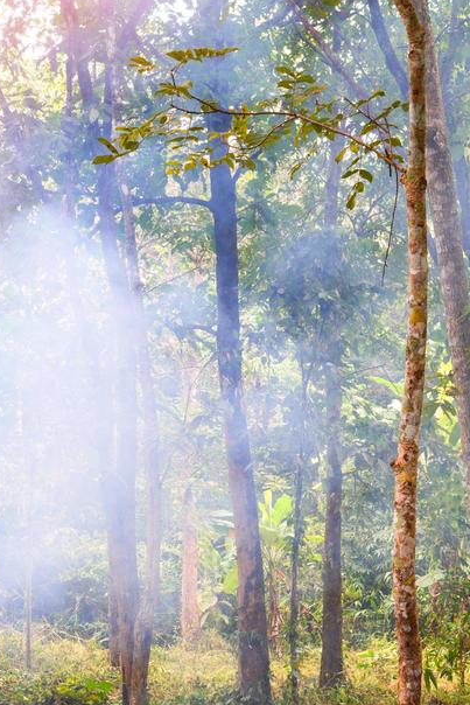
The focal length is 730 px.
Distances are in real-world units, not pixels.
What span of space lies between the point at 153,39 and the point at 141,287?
4538 millimetres

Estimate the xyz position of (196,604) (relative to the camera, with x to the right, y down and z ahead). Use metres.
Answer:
(-0.81, 5.23, 15.25)

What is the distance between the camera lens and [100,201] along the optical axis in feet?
27.8

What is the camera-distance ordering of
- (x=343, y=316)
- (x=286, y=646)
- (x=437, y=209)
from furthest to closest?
(x=286, y=646) → (x=343, y=316) → (x=437, y=209)

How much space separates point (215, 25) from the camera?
29.7 ft

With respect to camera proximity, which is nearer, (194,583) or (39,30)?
(39,30)

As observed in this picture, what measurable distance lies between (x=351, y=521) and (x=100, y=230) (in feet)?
22.4

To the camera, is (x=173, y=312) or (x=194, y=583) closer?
(x=173, y=312)

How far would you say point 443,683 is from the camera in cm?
1060

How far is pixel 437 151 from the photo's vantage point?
4854mm

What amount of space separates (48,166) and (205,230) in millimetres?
2556

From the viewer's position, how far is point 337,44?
919cm

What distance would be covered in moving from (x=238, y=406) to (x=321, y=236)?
2471 mm

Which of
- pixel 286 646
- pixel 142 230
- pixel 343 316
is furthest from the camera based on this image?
pixel 286 646

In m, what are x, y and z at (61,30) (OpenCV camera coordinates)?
(-2.46, -4.55, 10.18)

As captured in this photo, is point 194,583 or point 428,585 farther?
point 194,583

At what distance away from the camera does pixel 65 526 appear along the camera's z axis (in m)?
16.6

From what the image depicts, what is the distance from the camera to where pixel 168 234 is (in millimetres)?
11030

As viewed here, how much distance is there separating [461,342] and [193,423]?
595cm

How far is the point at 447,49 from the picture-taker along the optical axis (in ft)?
25.2

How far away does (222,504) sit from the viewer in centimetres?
1555

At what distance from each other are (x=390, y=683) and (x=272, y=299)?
5.72 metres

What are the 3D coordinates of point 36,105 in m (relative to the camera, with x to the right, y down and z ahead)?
(-2.48, -3.09, 8.99)
